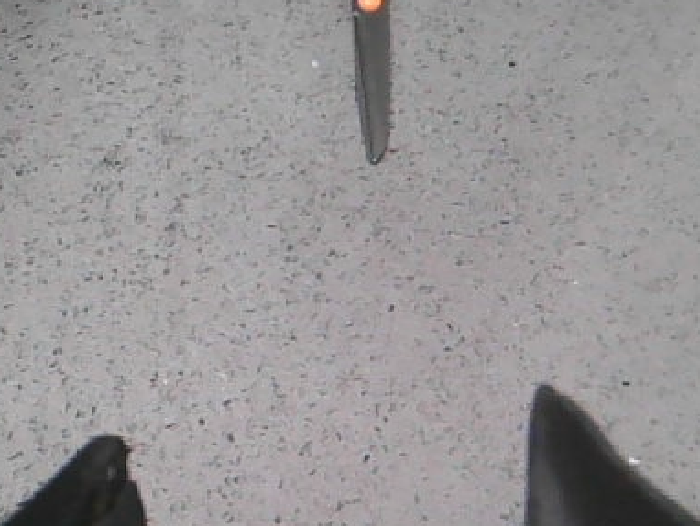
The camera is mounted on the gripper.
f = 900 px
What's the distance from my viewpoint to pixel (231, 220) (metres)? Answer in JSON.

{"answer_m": 0.315}

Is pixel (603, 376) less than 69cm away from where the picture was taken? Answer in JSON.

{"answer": true}

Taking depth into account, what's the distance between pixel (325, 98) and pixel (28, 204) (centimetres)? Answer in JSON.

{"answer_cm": 11.9}

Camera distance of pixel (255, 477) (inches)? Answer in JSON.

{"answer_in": 10.6}

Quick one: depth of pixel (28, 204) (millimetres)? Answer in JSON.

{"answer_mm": 305}

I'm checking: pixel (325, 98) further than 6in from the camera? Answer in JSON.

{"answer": true}

